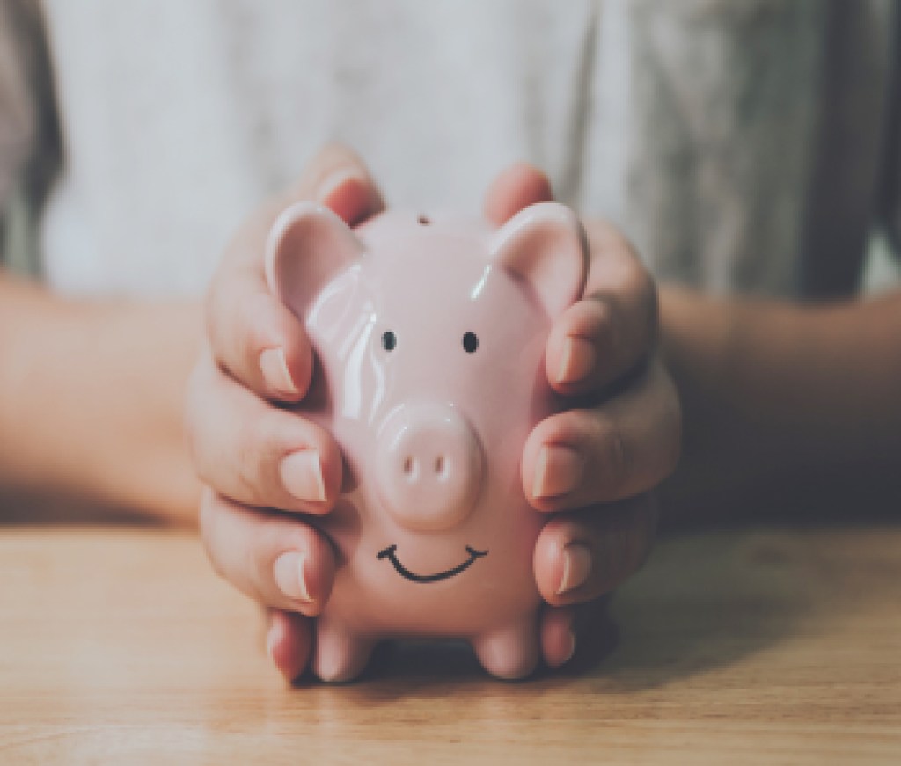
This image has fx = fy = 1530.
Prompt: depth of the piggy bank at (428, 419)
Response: 27.0 cm, roughly.

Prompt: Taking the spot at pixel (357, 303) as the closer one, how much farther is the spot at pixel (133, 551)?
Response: Something like 9.6 cm.

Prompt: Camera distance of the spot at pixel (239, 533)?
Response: Close to 28.8 cm.

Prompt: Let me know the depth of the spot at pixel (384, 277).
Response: Around 28.1 cm.

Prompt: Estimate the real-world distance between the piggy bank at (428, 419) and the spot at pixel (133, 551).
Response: Around 13.5 cm.

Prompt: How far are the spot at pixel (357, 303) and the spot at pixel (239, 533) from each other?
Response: Close to 4.9 cm.

